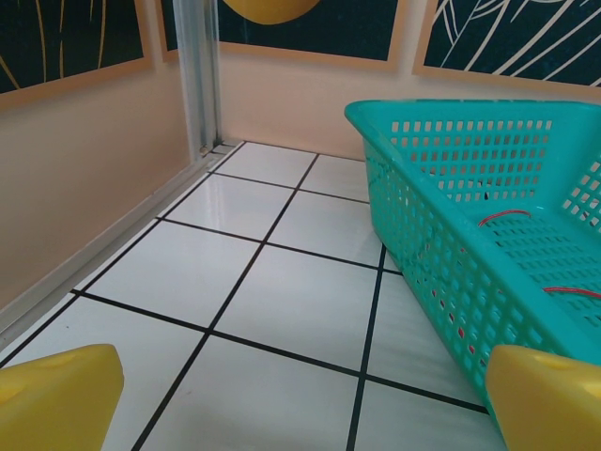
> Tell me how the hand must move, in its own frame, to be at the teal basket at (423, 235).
7.3 centimetres right, 3.1 centimetres down and 13.0 centimetres forward
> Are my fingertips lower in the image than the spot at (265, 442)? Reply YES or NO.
NO
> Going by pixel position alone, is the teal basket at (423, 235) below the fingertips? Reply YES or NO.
NO
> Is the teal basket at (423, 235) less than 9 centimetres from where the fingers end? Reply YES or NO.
NO
